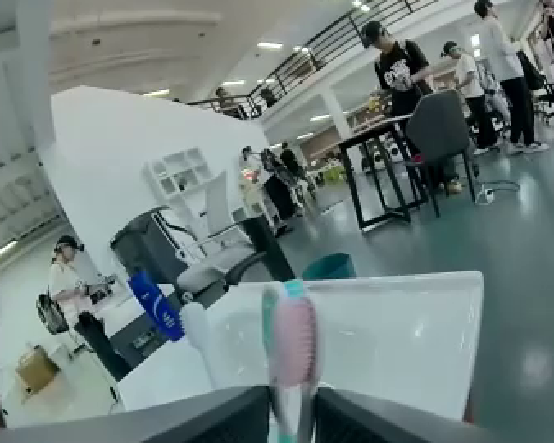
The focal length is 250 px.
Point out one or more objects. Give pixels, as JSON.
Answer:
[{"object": "toothbrush", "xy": [295, 342]}]

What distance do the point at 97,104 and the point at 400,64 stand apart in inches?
155.19

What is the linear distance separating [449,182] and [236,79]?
27.645 ft

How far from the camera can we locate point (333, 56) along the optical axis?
18.354 feet

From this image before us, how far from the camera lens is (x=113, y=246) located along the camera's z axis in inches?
92.35

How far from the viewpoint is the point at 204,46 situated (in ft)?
21.788

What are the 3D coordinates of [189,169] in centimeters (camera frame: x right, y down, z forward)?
(-142.3, -86.1, 397.5)

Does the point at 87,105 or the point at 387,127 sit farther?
the point at 87,105

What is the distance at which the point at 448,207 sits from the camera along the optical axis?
1636mm

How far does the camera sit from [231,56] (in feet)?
22.901

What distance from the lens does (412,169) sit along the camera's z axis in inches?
73.06

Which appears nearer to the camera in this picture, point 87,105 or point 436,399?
point 436,399

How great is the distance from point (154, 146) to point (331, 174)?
4626 mm

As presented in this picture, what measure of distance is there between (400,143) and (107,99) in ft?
13.405

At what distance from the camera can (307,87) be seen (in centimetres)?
575.8

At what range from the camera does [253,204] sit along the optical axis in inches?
184.85

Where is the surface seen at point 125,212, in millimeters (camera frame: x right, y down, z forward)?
(-1983, -168, 3019)

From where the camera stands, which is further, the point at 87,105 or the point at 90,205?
the point at 87,105
